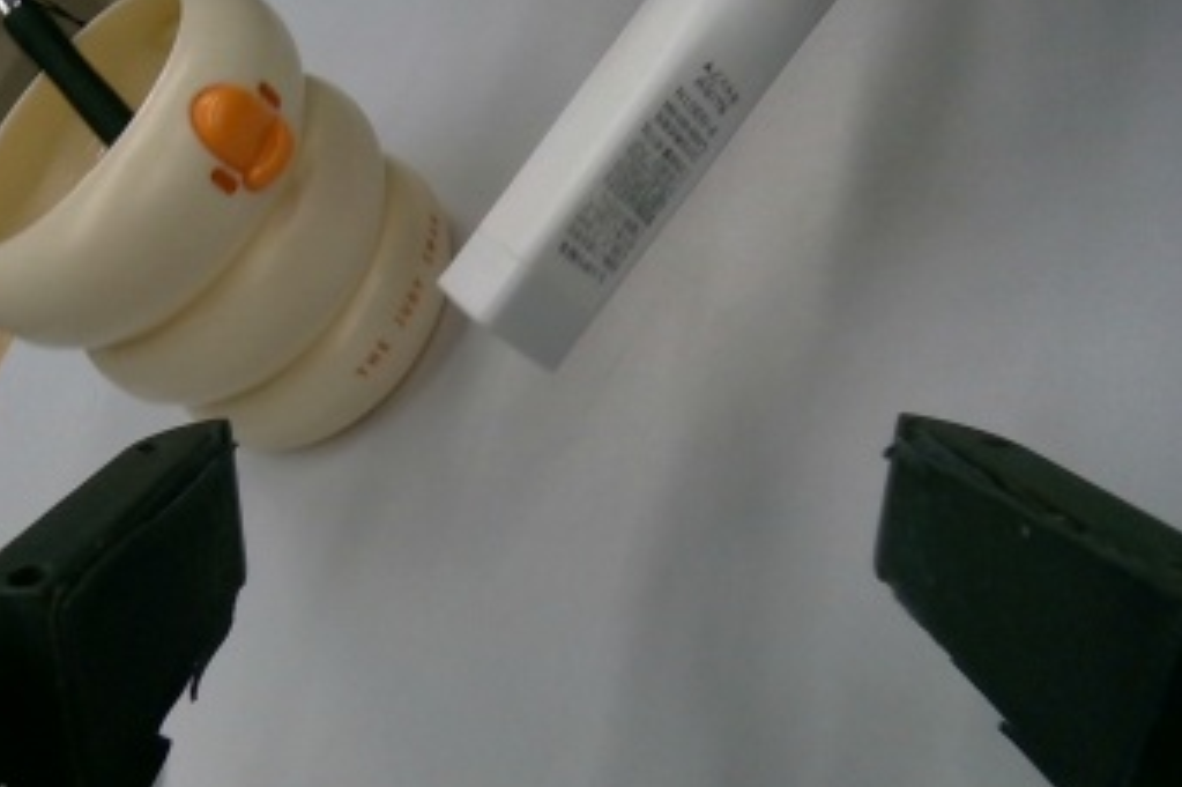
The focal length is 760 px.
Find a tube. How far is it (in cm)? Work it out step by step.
Position in the image: (639, 171)
Edges: (572, 94), (695, 185)
Apparent size = sqrt((695 - 572)^2 + (185 - 94)^2) = 153 px
True size: about 2.4 cm
Distance from the camera = focal length * true size / apparent size = 760 * 2.4 / 153 = 11.9 cm
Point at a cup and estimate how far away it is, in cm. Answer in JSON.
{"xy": [209, 227], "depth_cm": 16.0}
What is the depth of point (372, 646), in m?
0.192
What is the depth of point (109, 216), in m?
0.153
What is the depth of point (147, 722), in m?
0.071
